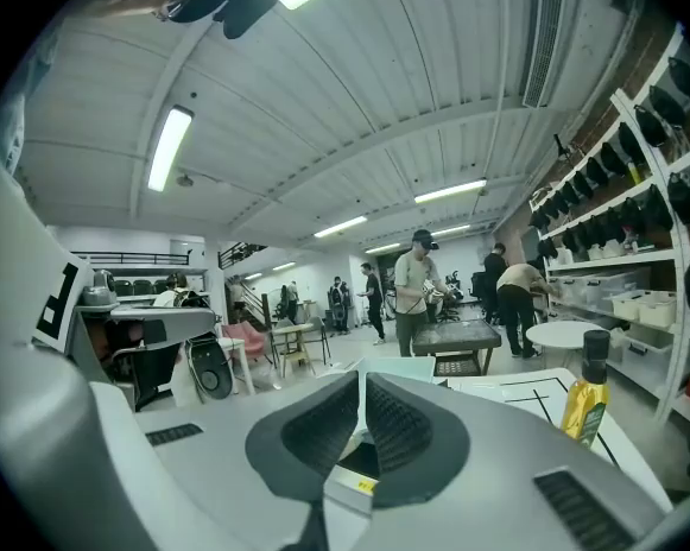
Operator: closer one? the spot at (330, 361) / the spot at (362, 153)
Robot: spot at (362, 153)
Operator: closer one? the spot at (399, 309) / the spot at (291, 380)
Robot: spot at (399, 309)
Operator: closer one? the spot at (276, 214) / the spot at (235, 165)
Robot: spot at (235, 165)
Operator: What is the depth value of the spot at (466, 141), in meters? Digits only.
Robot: 2.01
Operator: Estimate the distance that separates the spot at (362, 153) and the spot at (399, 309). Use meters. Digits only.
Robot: 2.03
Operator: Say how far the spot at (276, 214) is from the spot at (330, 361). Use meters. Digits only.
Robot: 3.32
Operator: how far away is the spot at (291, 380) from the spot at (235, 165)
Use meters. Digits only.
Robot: 3.30
